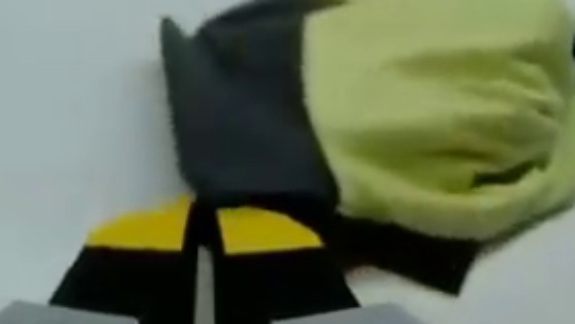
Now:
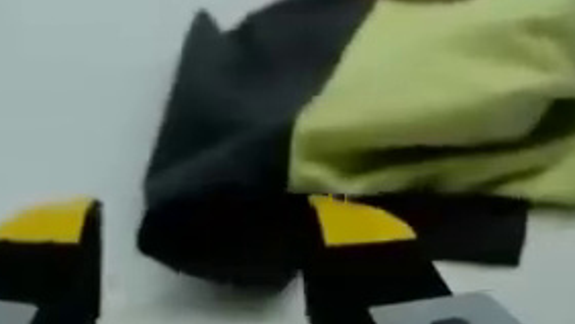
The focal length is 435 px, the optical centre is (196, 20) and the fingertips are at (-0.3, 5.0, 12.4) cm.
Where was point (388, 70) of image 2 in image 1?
[349, 79]
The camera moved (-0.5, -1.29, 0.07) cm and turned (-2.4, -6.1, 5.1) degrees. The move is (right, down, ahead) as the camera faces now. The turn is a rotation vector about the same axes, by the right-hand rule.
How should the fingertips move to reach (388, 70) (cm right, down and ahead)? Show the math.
Same point in image 1: (349, 79)
Lens distortion: too large to triangulate
Estimated depth ≈ 17.2 cm
Right of the camera ≈ 8.2 cm
Down from the camera ≈ 2.1 cm
Offset = (right, down, depth) − fingertips = (8.2, 2.1, 17.2) − (-0.3, 5.0, 12.4) = (8.5, -2.9, 4.8) cm
Between the fingers? no
